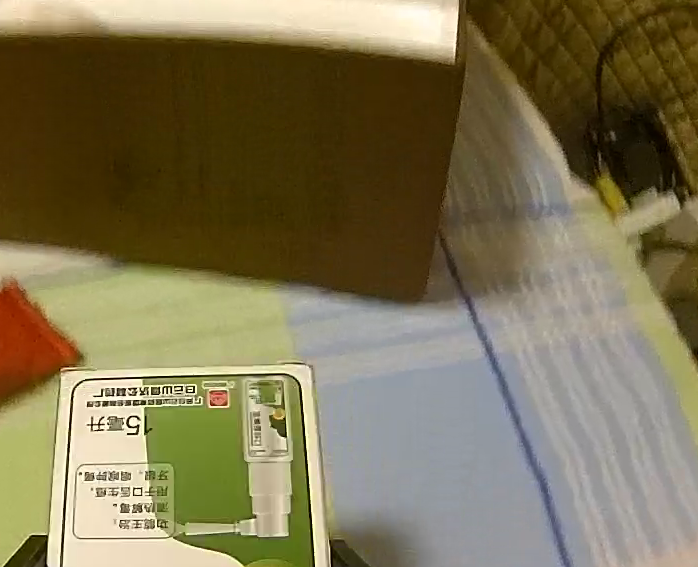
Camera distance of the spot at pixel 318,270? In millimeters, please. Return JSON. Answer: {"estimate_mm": 302}
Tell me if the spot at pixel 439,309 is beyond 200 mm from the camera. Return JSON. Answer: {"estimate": true}
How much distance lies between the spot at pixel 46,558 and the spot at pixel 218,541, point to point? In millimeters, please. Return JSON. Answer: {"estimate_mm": 30}
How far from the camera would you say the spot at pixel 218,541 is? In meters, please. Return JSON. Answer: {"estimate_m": 0.122}
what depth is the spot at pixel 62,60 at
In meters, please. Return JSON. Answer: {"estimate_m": 0.232}
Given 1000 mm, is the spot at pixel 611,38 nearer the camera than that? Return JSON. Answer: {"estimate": true}
